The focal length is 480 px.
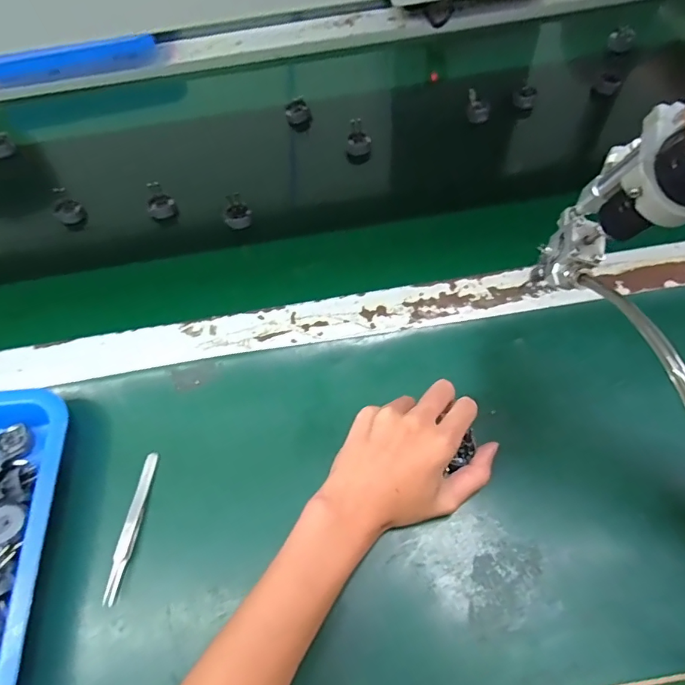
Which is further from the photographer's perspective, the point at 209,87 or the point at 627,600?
the point at 209,87

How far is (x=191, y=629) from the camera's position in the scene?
33.0 cm

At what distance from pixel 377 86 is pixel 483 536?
697 mm

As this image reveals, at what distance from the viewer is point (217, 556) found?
0.36 meters

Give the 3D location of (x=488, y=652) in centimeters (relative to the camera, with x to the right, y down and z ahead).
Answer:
(10.0, 21.2, 30.5)

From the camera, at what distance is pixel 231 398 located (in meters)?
0.42

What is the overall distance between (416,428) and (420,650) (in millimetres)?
153

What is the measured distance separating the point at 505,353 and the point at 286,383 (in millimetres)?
195

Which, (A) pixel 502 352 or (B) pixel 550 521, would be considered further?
(A) pixel 502 352

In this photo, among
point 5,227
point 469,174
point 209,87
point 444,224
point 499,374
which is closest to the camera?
point 499,374

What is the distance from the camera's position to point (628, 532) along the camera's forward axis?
340 mm

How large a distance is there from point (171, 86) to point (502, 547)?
0.74 metres

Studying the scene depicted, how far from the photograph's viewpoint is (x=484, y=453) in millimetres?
350

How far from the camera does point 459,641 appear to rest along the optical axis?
1.018ft

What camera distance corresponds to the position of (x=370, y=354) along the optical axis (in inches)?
16.92

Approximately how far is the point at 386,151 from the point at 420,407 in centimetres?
64.2

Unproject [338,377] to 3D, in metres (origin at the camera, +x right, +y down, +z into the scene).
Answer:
(-0.003, 0.033, 0.422)

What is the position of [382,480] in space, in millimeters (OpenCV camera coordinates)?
(28, 96, 319)

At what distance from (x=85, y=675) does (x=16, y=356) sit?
29.2cm

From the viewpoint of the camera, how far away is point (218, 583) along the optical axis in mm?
348

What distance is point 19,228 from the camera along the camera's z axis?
4.094ft

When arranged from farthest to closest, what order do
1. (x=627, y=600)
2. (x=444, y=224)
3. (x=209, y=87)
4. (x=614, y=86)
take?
(x=209, y=87) > (x=614, y=86) > (x=444, y=224) > (x=627, y=600)

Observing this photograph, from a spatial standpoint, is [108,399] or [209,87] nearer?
[108,399]
